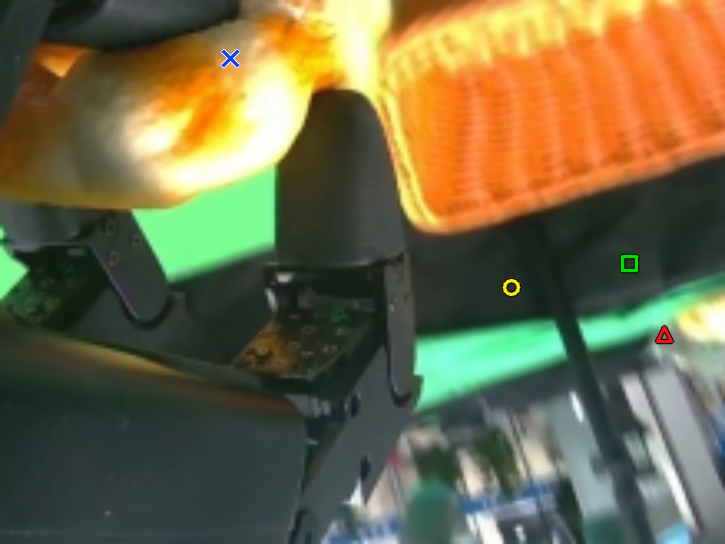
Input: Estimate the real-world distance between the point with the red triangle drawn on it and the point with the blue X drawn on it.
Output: 972 mm
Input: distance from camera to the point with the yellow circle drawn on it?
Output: 818 mm
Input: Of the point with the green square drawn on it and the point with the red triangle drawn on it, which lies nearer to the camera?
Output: the point with the green square drawn on it
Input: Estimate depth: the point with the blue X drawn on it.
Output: 93 mm
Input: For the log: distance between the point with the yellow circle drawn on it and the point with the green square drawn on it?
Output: 145 mm
